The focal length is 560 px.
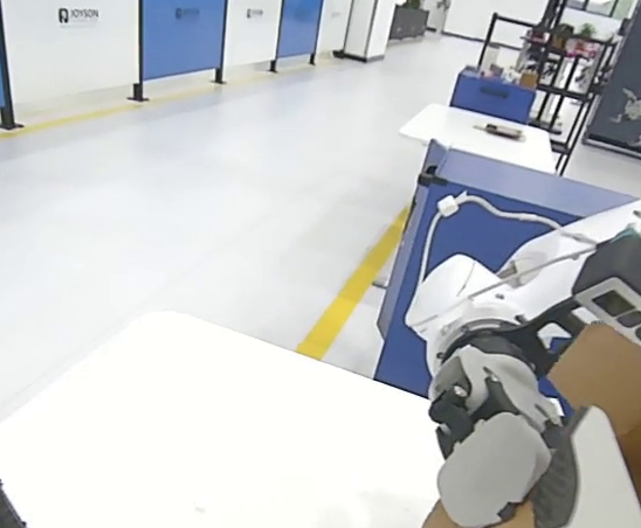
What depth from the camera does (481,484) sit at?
0.965 ft

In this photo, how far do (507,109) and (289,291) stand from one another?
1438mm

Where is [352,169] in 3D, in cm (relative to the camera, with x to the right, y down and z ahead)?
(20.5, -59.0, 384.1)

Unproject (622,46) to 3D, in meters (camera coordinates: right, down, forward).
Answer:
(2.666, -1.903, 5.470)

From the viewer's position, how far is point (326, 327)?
2097 mm

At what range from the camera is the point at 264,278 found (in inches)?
92.10

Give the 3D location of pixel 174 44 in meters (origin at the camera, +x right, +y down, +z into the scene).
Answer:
(-1.136, -1.681, 4.723)

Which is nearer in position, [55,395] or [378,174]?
[55,395]

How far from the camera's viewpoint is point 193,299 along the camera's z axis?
6.892 ft

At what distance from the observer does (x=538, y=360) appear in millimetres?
377

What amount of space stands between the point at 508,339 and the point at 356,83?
6576 millimetres

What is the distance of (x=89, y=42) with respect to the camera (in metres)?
3.898

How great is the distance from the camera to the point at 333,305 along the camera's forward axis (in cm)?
225.0

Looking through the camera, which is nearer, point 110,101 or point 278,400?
point 278,400

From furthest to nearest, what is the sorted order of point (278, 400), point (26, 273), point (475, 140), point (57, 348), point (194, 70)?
1. point (194, 70)
2. point (475, 140)
3. point (26, 273)
4. point (57, 348)
5. point (278, 400)

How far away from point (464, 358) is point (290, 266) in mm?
2139

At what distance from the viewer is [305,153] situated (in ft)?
13.061

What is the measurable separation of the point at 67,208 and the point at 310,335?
1.358 metres

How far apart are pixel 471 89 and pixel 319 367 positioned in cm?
249.3

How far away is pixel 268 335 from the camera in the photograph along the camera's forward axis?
1969mm

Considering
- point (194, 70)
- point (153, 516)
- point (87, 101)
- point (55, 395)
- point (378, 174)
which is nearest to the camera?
point (153, 516)

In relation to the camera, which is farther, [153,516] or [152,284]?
[152,284]

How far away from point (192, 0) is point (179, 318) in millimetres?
4595
